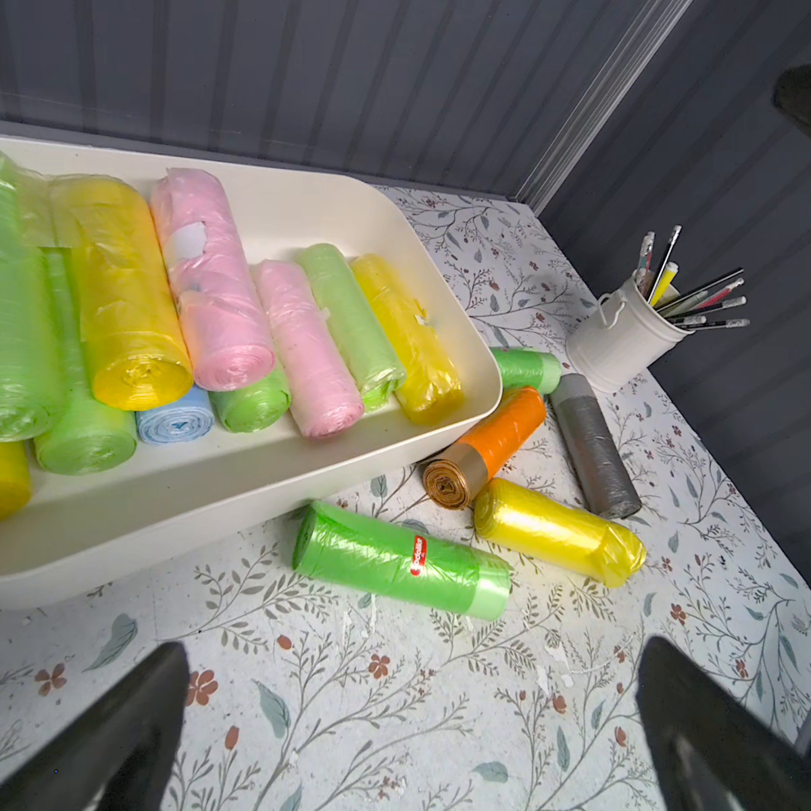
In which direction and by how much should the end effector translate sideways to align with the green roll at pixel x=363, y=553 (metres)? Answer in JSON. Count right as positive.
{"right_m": -0.028}
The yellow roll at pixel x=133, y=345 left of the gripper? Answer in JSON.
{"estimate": true}
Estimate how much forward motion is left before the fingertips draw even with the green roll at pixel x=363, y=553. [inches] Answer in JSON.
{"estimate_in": 5.9}
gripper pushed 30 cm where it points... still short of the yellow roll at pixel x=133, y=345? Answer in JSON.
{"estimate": false}
